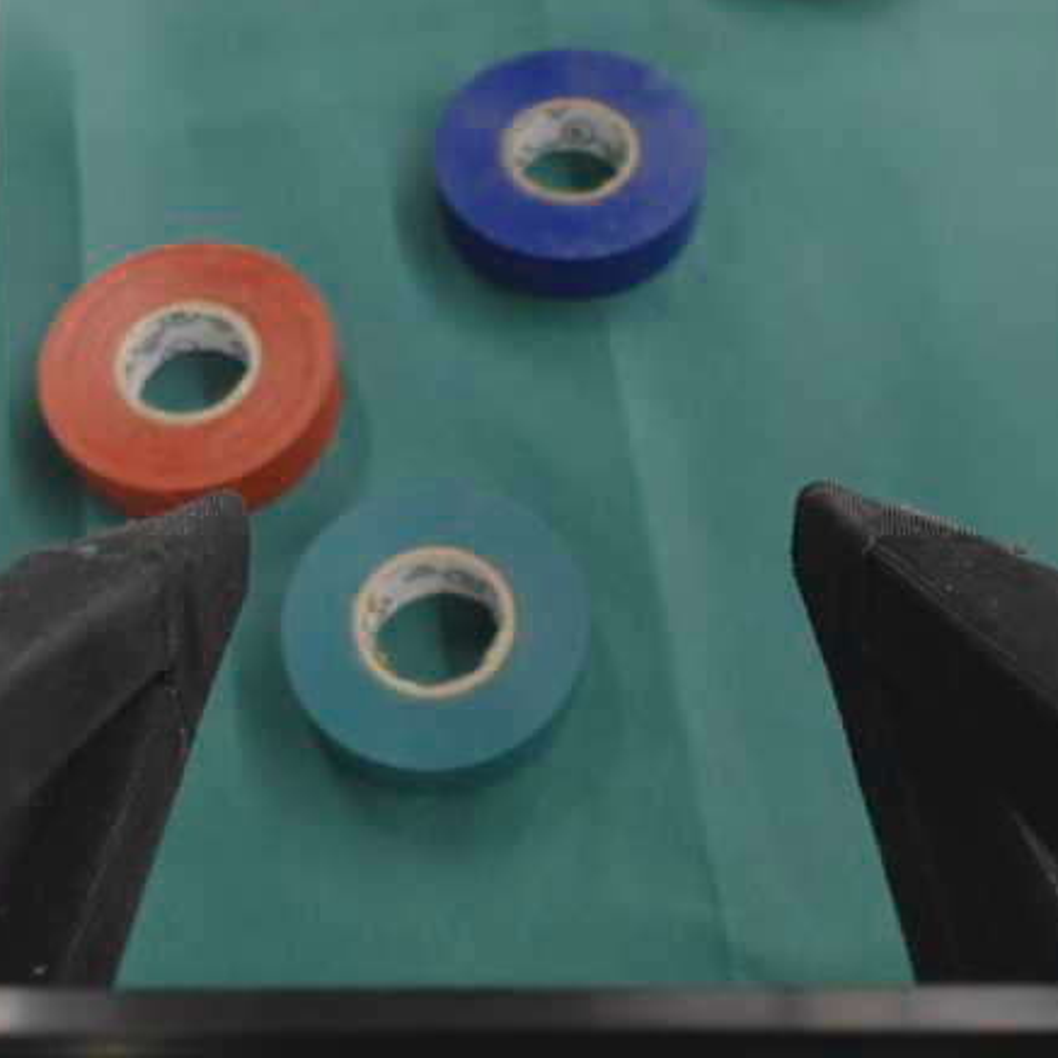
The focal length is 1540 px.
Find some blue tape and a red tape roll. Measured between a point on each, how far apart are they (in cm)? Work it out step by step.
Blue tape: pixel (596, 245), depth ≈ 40.7 cm
Red tape roll: pixel (199, 296), depth ≈ 40.1 cm
Difference in the image plane ≈ 10.5 cm
Depth difference = 40.7 - 40.1 = 0.6 cm
Distance = √(difference in the image plane² + depth difference²) = √(10.5² + 0.6²) = 10.5 cm
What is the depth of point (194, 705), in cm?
15.3
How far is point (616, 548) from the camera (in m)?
0.383
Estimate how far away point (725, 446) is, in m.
0.397
